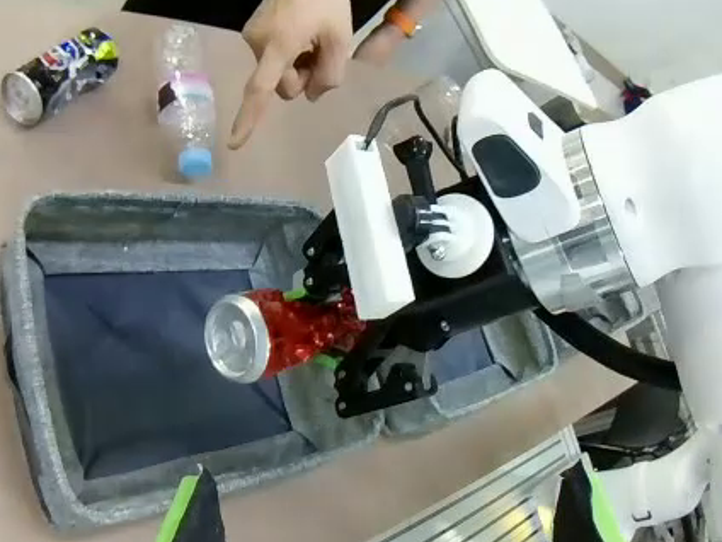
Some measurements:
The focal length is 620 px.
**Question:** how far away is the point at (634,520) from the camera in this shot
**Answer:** It's about 92.8 cm away.

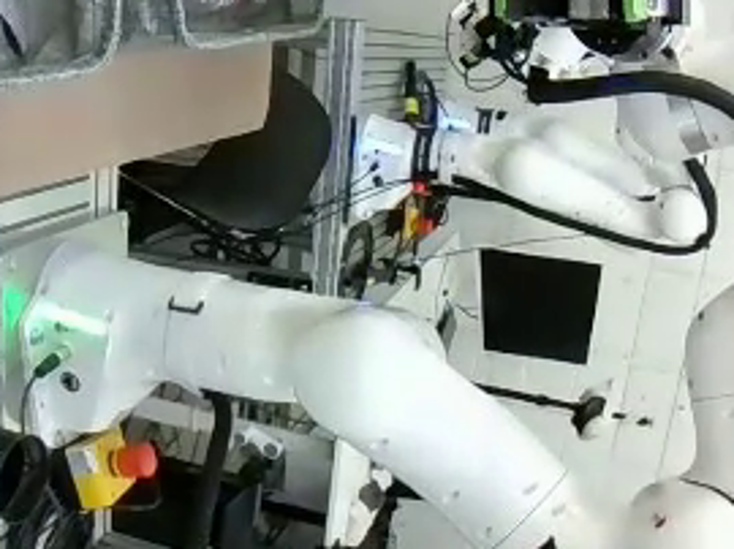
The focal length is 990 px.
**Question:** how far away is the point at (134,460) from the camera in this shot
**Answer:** It's about 103.1 cm away.

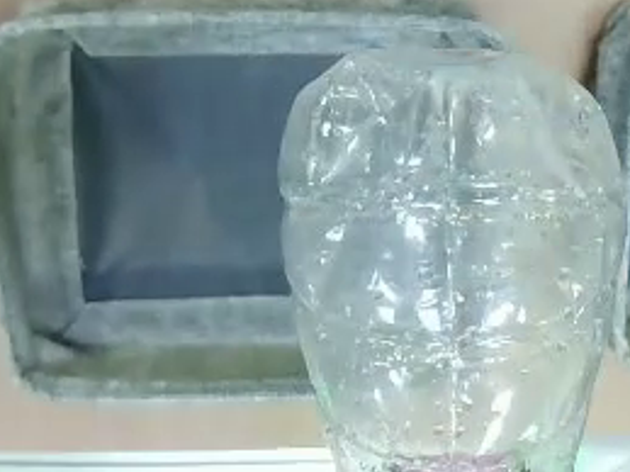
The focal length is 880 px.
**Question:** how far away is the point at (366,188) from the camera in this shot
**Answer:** It's about 10.7 cm away.

